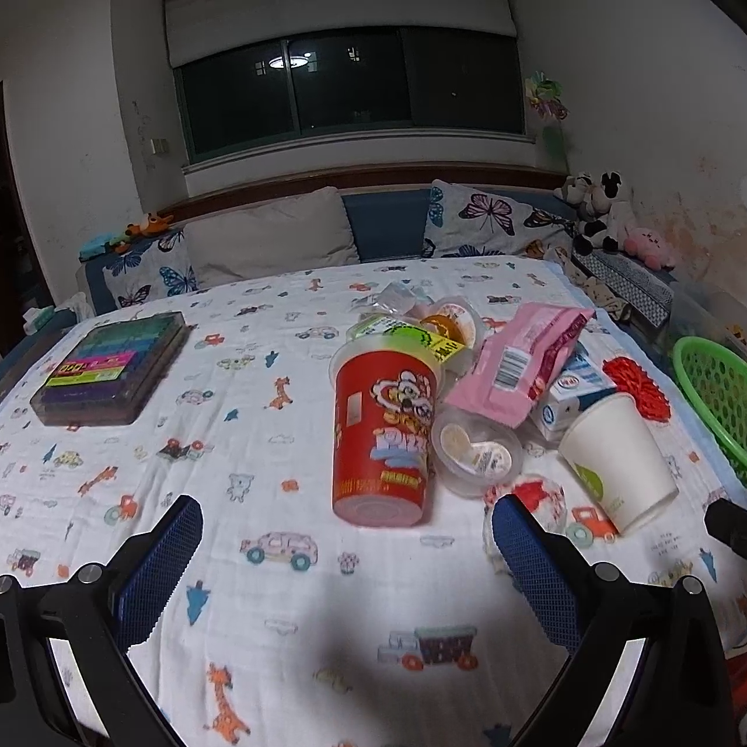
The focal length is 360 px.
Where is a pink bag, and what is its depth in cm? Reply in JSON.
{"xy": [521, 359], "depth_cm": 22.5}
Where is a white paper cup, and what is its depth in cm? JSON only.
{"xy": [608, 446], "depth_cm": 19.0}
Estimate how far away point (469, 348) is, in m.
0.316
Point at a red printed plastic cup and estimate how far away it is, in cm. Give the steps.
Position in the image: (385, 377)
Edge pixels: (385, 335), (385, 526)
Span in the image = 526 - 335 = 191 px
Real span ≈ 13.1 cm
Depth = focal length × real span / span in the image = 360 × 13.1 / 191 = 24.7 cm
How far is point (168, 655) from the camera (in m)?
0.165
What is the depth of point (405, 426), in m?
0.216
